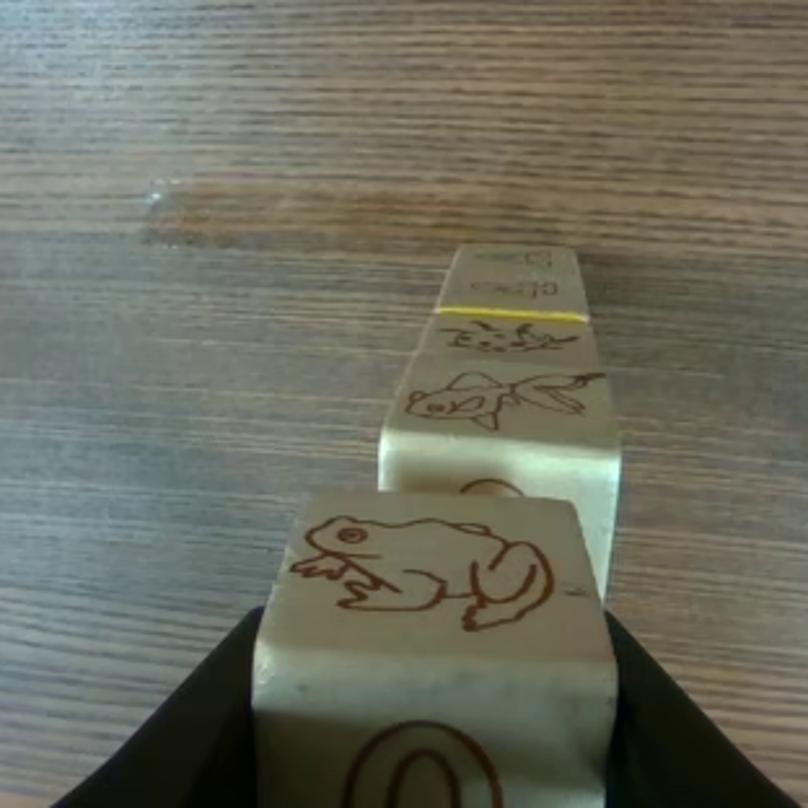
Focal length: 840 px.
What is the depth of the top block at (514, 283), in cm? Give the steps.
Physical size ≈ 2.9 cm
Opposite edges: (446, 283), (581, 283)
Apparent size = 581 - 446 = 135 px
Depth = focal length * physical size / apparent size = 840 * 2.9 / 135 = 18.0 cm
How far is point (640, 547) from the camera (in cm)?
24.1
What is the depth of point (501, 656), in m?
0.072
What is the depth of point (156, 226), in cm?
22.7
